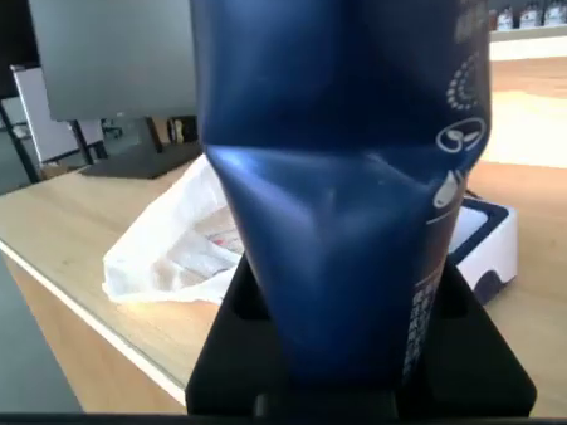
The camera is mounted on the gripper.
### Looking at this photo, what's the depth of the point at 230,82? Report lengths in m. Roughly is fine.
Depth: 0.05 metres.

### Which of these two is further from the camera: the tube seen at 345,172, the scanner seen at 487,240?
I'd go with the scanner.

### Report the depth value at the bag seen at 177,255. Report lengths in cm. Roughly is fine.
About 47 centimetres.

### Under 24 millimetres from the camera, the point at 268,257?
no

